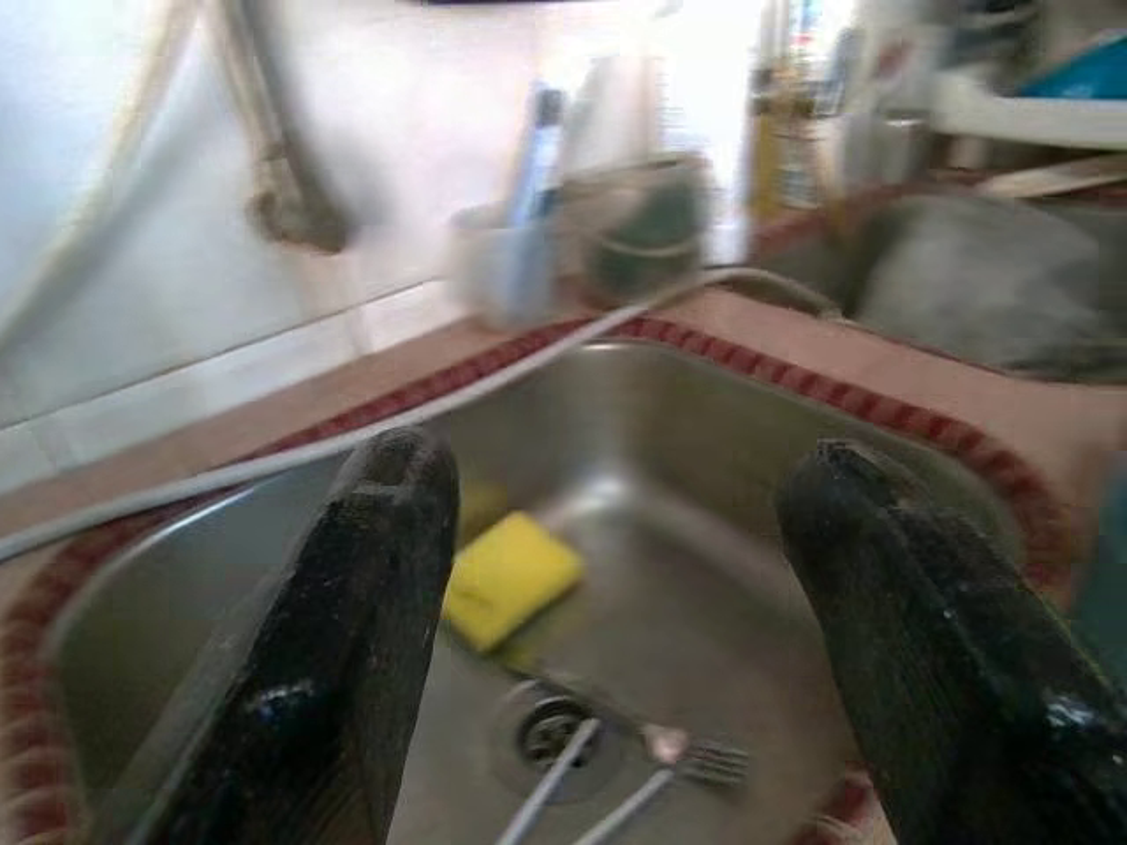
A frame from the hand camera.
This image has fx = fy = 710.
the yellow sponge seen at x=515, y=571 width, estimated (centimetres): 9.4
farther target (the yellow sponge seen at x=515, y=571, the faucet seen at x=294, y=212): yellow sponge
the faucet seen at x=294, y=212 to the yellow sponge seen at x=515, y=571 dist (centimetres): 26.9
